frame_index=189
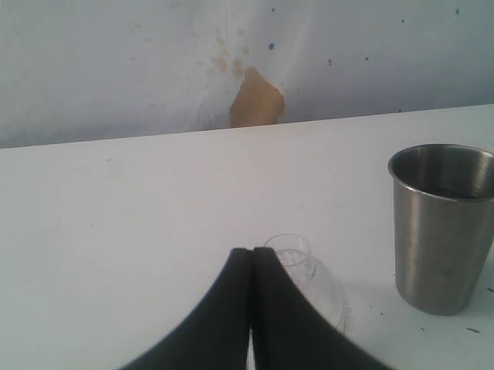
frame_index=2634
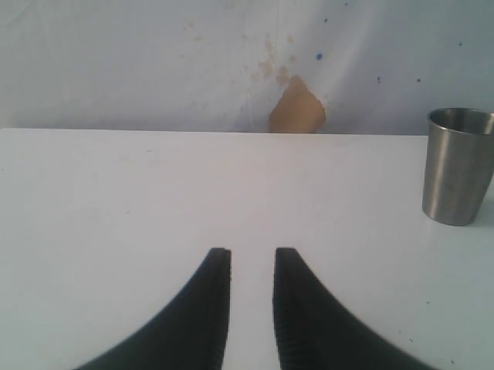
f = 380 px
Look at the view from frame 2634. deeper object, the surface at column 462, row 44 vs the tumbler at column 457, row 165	The surface at column 462, row 44.
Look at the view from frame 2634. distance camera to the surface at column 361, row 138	68.7 centimetres.
